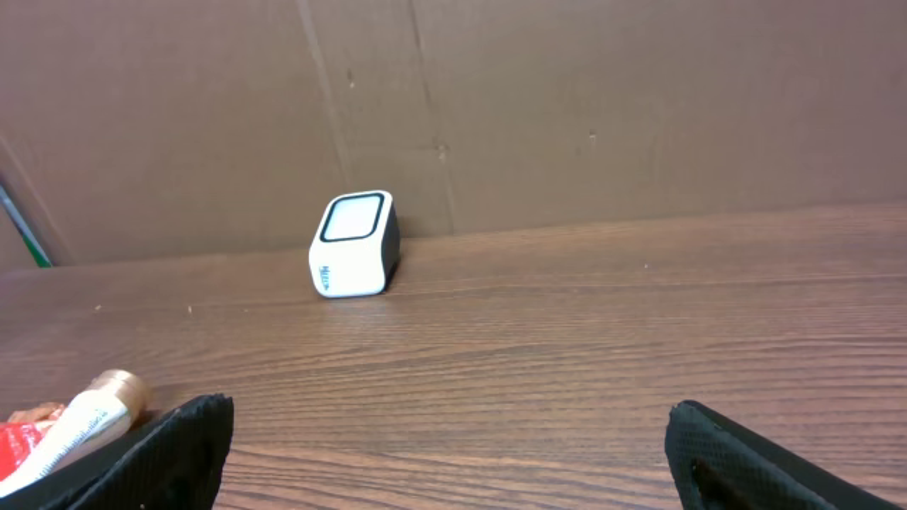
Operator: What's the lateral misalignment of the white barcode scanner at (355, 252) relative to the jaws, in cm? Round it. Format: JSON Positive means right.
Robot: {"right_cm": -11}
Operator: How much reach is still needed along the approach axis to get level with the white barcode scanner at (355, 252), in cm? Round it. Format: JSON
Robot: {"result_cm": 40}
